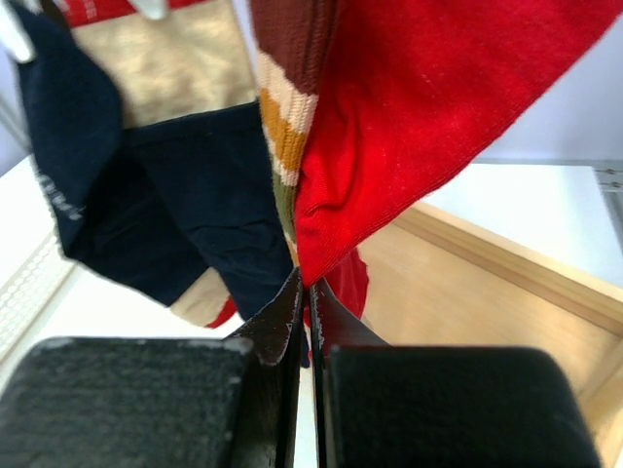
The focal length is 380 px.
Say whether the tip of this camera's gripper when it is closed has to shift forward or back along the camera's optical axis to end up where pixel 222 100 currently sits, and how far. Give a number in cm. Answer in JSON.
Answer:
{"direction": "forward", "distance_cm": 1.9}

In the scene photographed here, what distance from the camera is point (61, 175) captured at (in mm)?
184

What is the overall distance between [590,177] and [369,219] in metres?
0.551

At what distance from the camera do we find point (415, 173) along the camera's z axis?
109 mm

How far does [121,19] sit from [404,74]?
11.8cm

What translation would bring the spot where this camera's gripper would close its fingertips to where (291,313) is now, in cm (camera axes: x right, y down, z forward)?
(-0.3, 0.3, -5.0)

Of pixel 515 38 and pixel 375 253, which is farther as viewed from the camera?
pixel 375 253

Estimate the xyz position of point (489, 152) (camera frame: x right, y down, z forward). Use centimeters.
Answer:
(27.3, -12.6, 58.8)

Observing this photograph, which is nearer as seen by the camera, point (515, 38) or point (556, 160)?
point (515, 38)

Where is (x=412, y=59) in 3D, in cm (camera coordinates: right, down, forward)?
(2.7, -4.8, 10.5)

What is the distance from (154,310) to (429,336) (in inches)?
13.21

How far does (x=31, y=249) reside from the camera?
476 mm

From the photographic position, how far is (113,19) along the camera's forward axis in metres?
0.150

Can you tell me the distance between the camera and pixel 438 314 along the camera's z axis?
0.411m

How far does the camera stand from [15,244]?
2.033 ft

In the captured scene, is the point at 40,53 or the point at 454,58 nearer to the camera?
the point at 454,58

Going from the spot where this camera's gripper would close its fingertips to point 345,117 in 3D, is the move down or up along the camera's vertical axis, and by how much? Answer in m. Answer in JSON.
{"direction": "up", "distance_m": 0.055}

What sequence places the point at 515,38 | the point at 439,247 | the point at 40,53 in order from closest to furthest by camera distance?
the point at 515,38 → the point at 40,53 → the point at 439,247

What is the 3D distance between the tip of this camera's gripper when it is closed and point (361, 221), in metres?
0.043

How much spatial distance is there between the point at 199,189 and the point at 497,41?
0.498 ft

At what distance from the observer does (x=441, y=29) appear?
0.098 m

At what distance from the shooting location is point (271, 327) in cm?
9.0

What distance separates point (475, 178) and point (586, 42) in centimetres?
50.5

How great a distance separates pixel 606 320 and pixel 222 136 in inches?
15.45

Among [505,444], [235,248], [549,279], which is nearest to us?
[505,444]

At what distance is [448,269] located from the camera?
448mm

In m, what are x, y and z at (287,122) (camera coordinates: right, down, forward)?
(-0.008, -0.035, 0.118)
